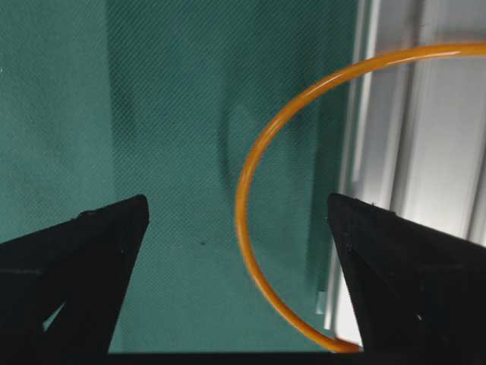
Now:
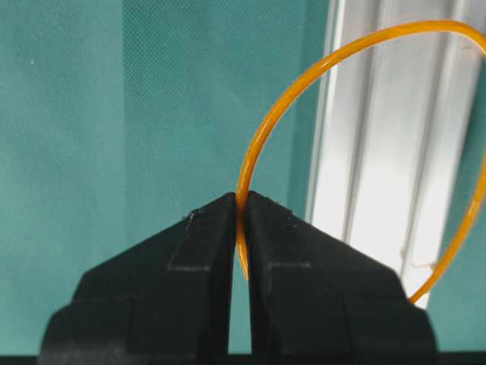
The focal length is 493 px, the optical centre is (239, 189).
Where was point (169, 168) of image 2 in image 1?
[166, 194]
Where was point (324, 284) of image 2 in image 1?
on the gripper
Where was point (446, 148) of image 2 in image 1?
out of view
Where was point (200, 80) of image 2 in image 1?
[201, 92]
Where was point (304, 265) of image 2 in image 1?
on the gripper
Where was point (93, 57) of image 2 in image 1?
[73, 64]
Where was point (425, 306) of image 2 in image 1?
hidden
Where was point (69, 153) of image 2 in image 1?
[49, 175]
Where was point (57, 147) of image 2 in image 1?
[35, 169]
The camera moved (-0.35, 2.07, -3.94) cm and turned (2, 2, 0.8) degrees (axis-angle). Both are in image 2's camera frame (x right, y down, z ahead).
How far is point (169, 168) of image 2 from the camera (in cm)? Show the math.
Same point in image 1: (166, 194)
Lens distortion: small
With the camera's turn undone = (166, 194) rotated by (-2, -2, -0.8) degrees = (148, 212)
Shift in y = 212 - 168 = 44 px
Pixels from centre = 212 - 189 = 23 px
Depth = (focal length * move down - pixels from centre * move ahead) / shift = (493 * 2.07 - 23 * (-3.94)) / 44 = (1020.51 - (-90.62)) / 44 = 1111.13 / 44 = 25.3 cm
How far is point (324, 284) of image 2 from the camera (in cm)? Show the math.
Same point in image 1: it moves with the camera, so can't triangulate
Depth by eye ~ 8.1 cm
